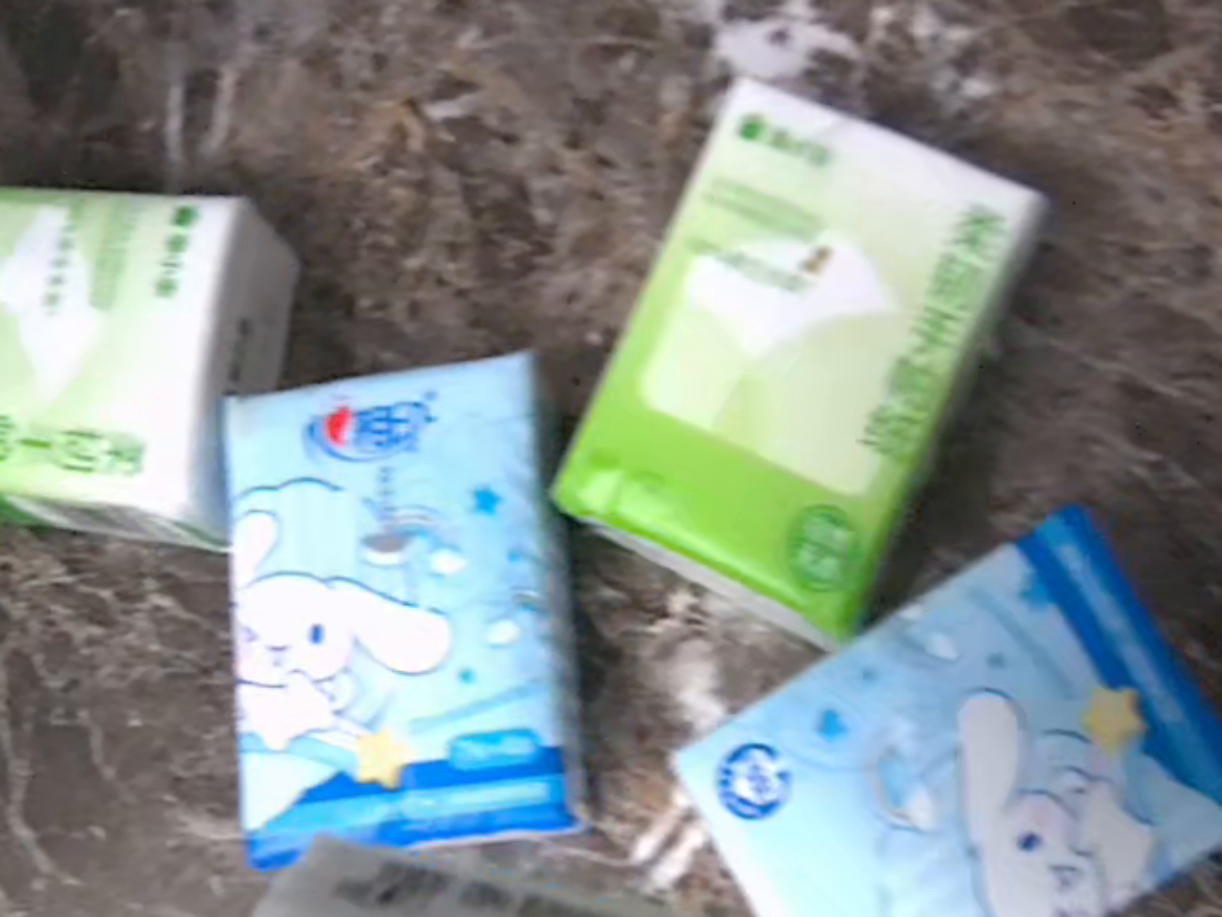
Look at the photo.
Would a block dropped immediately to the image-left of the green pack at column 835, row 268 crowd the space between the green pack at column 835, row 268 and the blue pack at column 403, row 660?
yes
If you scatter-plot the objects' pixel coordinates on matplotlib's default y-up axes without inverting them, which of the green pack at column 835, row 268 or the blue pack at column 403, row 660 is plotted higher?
the blue pack
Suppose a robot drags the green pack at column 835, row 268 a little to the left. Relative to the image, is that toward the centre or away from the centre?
toward the centre
